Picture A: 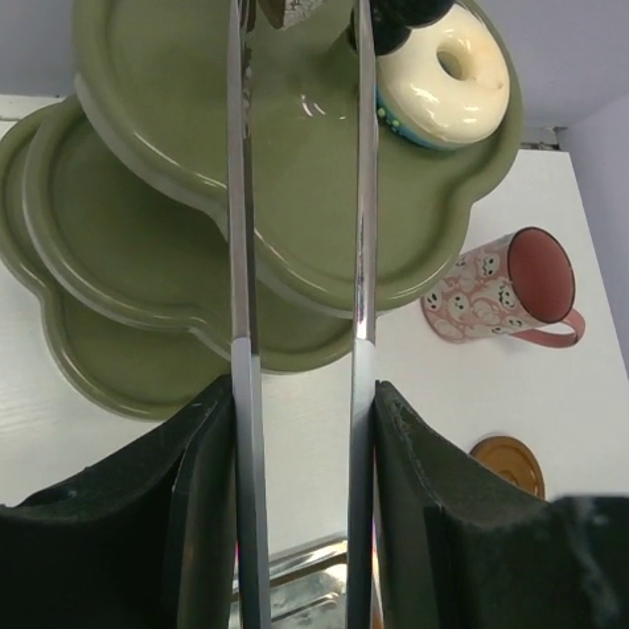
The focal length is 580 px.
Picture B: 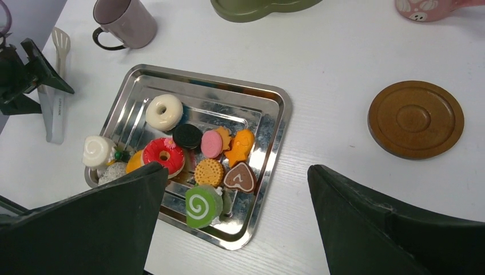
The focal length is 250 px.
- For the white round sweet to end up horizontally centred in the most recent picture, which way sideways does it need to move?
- Right.
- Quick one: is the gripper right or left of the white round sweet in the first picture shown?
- Left.
